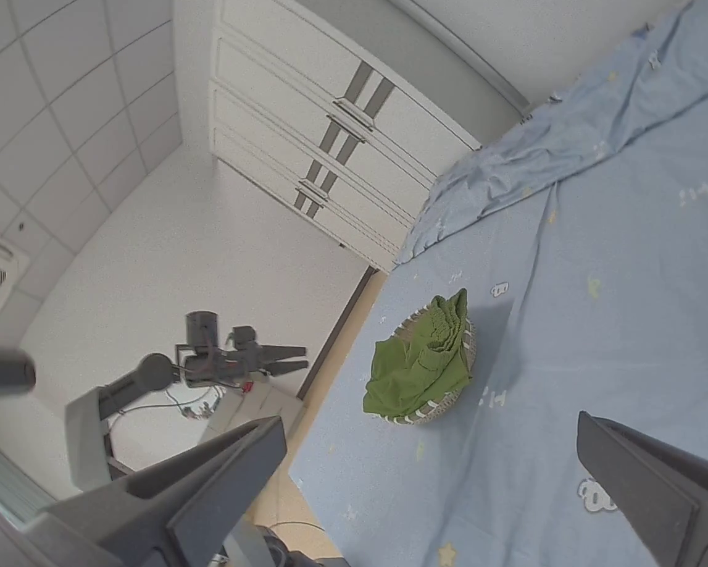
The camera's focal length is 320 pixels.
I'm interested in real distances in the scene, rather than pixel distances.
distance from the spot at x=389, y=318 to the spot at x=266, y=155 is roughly 162.8 cm
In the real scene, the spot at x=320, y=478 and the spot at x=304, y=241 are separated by 319.0 cm, point to point.
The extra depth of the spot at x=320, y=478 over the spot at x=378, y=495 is 28.4 cm.
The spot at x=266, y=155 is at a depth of 216.2 cm.
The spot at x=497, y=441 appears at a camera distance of 40.0 cm.
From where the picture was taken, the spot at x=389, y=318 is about 112.9 cm away.
